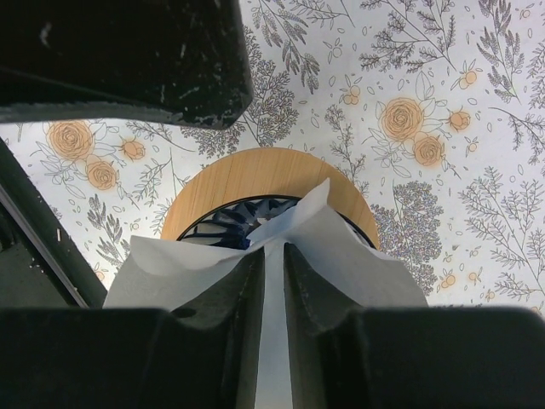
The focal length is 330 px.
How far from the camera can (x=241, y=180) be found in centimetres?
16.8

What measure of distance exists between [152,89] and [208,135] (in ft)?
0.83

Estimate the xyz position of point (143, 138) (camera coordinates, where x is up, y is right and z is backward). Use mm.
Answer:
(63, -121, -303)

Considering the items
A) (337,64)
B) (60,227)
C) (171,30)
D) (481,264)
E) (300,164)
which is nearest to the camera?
(171,30)

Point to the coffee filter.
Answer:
(349, 260)

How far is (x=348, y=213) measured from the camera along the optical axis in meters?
0.17

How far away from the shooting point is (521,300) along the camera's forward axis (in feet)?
1.19

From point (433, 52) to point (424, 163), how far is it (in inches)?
3.90

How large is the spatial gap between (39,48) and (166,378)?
0.05 m

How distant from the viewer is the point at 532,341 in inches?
1.21

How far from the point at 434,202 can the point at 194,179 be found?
0.26 metres

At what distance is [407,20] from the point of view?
288 millimetres

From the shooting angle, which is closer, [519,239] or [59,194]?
[59,194]

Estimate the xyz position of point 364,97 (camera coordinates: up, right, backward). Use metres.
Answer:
(0.100, 0.081, -0.302)

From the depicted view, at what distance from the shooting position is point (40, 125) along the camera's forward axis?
0.972 feet

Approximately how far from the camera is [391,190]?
32.6 centimetres

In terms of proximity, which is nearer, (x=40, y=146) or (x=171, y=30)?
(x=171, y=30)

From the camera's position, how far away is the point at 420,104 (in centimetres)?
30.6

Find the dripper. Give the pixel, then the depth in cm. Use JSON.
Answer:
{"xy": [256, 175], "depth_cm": 16.9}
